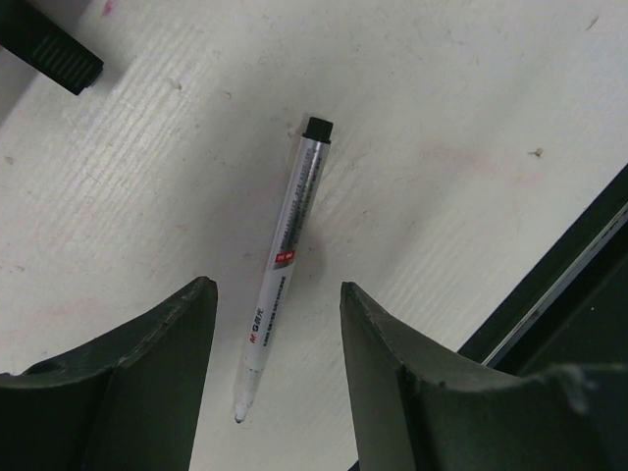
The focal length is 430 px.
Please report the distance between the lens and the spot at [240, 346]. Answer in a sentence. That's 177 mm.
Guess how far the marker at [289, 246] is from the lens. Tell me briefly. Close to 163 mm.
Along the optical axis, what's the offset from the spot at [292, 62] to the spot at [393, 201]? Answer in a sentence. That's about 23 mm.
What distance separates the spot at [363, 68] from the camera? Tell me briefly. Estimated at 153 mm.
Tell me how far it is between the spot at [393, 201] and the marker at [289, 246]. Tell me briefly. About 45 mm, straight-line.
How much is the distance from the spot at [363, 68] to the spot at [552, 313]? Answer in a sentence. I get 147 mm.
How far does the spot at [292, 62] sit from the spot at [240, 346]? Tell me briefly. Around 113 mm.
